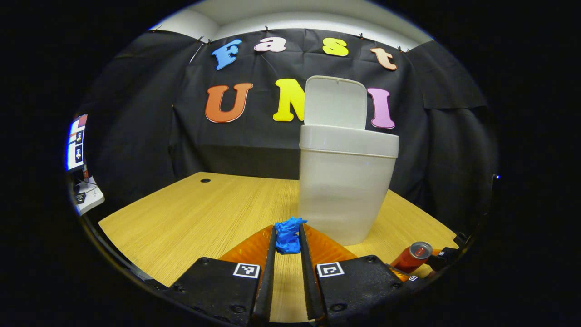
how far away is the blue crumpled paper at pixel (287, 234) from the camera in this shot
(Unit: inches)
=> It's about 5.2 inches away.
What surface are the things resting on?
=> They are on a light wooden table.
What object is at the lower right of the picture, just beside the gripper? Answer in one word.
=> Can
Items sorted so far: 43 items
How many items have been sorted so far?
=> So far, 43 items have been sorted.
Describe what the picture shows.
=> A gripper holds a crumpled blue item in front of a pale bin with its lid open, with a red can to the right and colourful letters on a black curtain behind.
